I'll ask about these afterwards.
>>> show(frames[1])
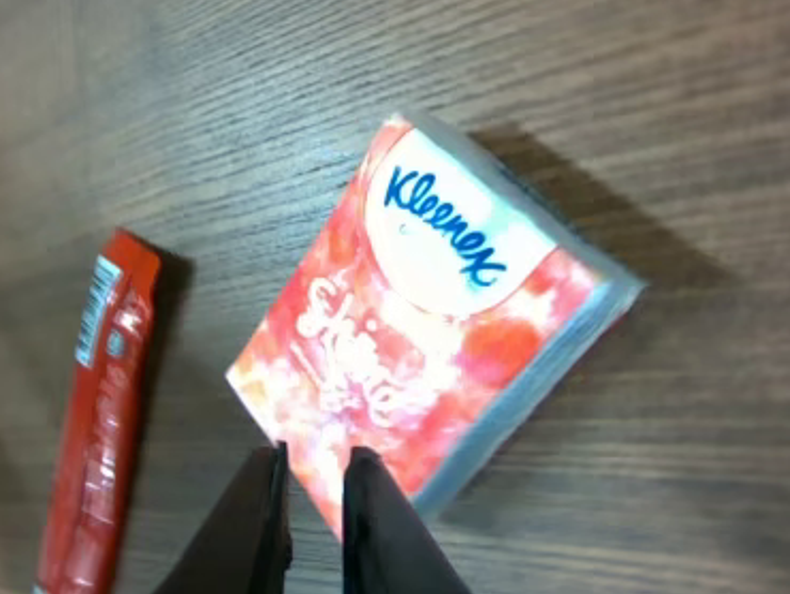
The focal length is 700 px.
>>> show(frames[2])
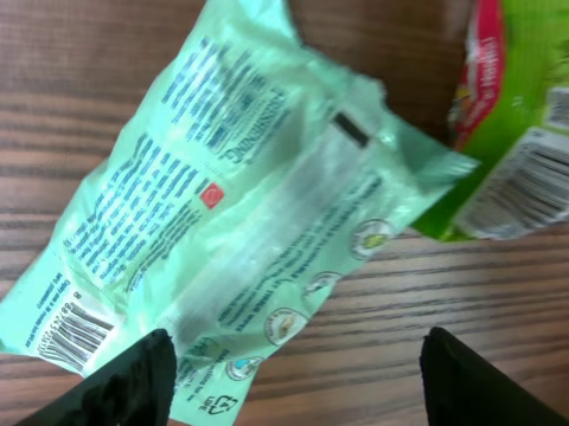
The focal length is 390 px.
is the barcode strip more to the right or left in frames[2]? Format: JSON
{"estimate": "left"}
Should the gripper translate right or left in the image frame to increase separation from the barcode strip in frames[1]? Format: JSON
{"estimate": "right"}
